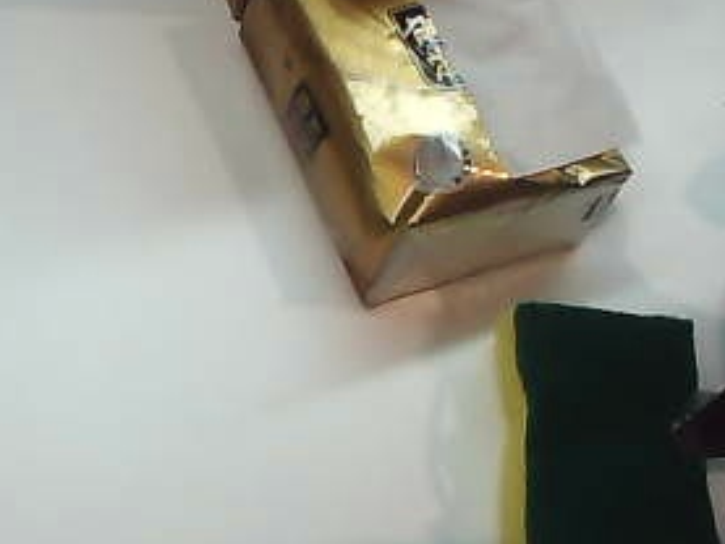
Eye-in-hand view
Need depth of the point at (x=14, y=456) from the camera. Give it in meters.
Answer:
The camera sees the point at (x=14, y=456) at a depth of 0.405 meters.
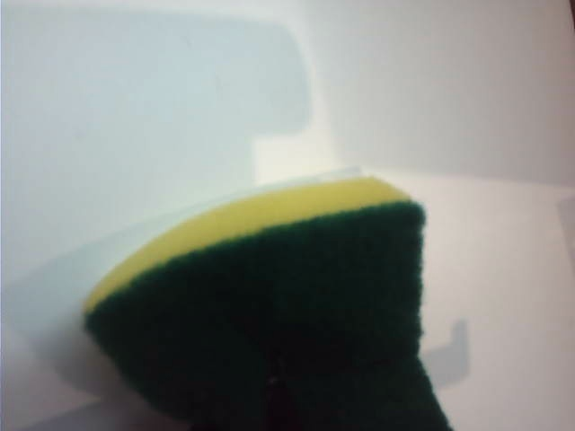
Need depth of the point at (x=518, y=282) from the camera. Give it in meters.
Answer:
The camera sees the point at (x=518, y=282) at a depth of 0.141 meters.
